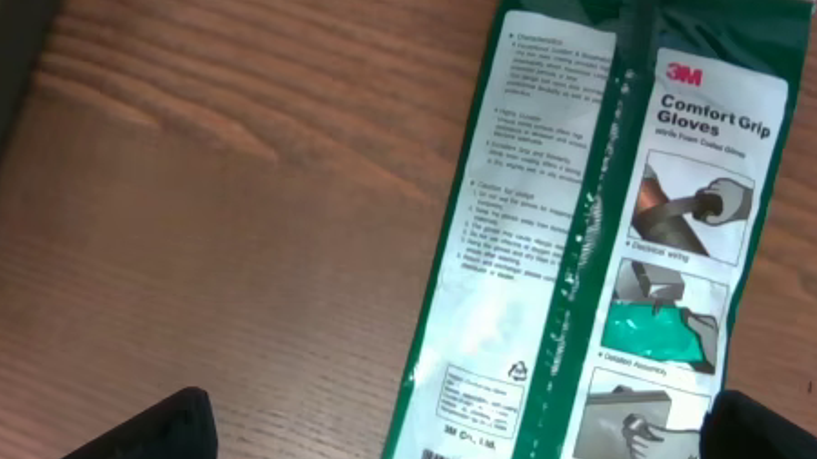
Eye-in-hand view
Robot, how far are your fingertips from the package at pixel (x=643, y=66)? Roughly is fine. 8 in.
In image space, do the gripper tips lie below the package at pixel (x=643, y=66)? Yes.
